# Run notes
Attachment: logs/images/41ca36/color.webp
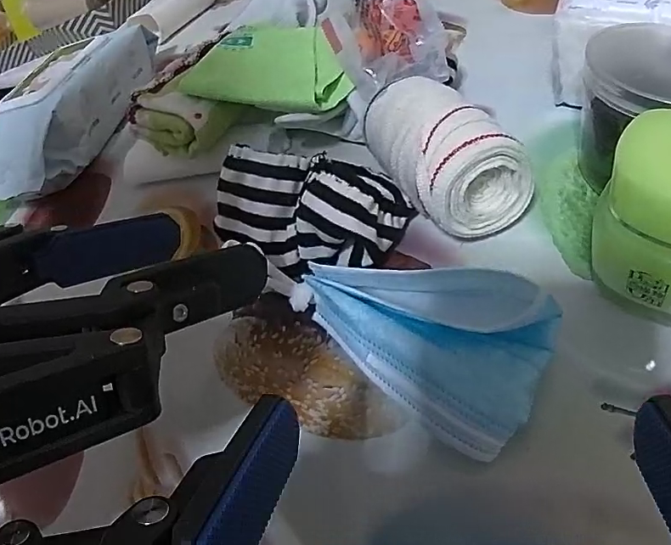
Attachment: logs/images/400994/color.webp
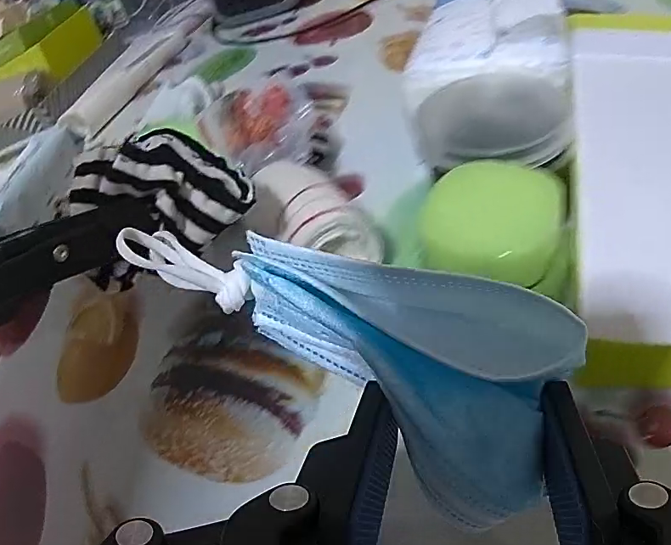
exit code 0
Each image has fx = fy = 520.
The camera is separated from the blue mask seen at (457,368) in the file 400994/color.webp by 10.2 centimetres.
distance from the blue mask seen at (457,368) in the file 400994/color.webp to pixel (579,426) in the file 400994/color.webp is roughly 2.7 centimetres
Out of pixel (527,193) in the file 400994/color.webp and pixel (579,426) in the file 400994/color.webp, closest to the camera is pixel (579,426) in the file 400994/color.webp.
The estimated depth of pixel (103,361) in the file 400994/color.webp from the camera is 27.0 centimetres.
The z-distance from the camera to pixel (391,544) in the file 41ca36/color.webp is 14.4 centimetres.
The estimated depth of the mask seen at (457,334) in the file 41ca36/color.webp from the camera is 15.3 centimetres.
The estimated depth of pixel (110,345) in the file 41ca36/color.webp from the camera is 9.7 centimetres.
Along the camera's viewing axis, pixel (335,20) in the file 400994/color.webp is 51.1 centimetres out.
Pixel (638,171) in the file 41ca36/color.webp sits 13.1 centimetres from the camera.
